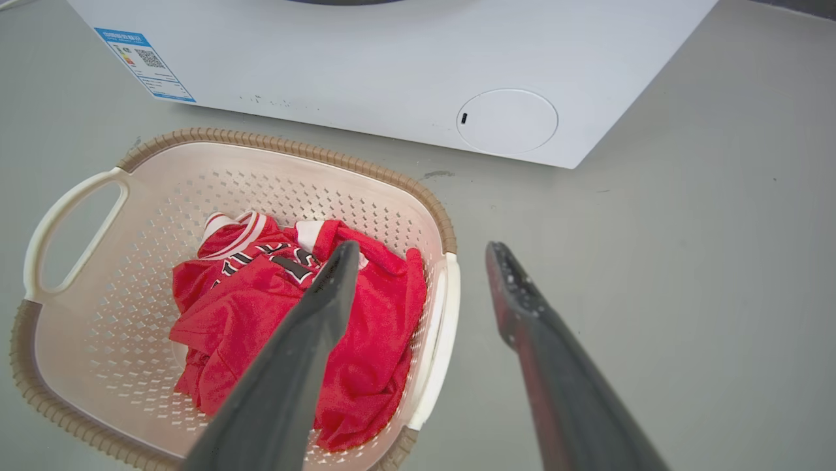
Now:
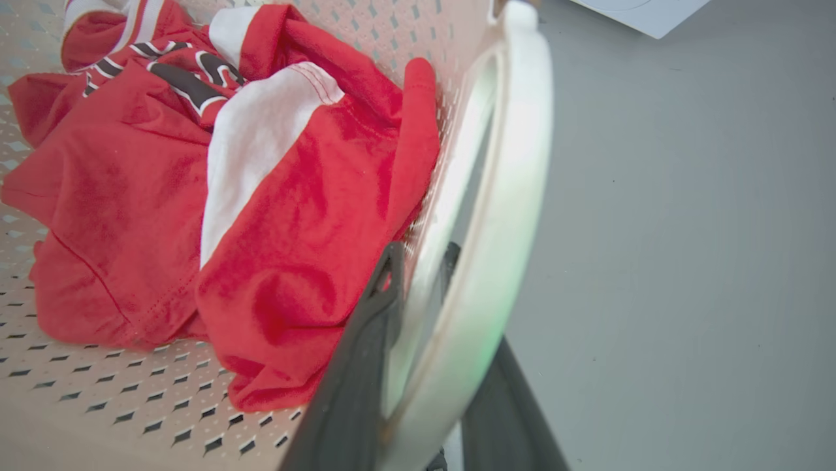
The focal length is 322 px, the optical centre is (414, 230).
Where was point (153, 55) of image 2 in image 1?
moved
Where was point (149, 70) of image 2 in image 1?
moved
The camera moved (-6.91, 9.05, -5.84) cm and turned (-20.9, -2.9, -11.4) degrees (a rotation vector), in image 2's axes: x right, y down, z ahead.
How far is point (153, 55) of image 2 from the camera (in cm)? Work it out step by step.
Match in image 1: it moved, so can't triangulate
Estimated depth: about 19.8 cm
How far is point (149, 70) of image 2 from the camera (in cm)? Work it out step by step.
Match in image 1: it moved, so can't triangulate
Estimated depth: about 18.8 cm
